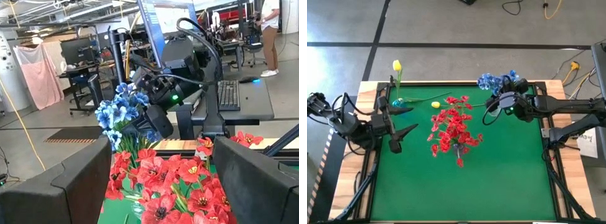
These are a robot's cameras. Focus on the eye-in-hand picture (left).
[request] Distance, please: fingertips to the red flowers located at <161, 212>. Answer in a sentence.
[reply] Right now, the red flowers located at <161, 212> is 0.120 m from the gripper tips.
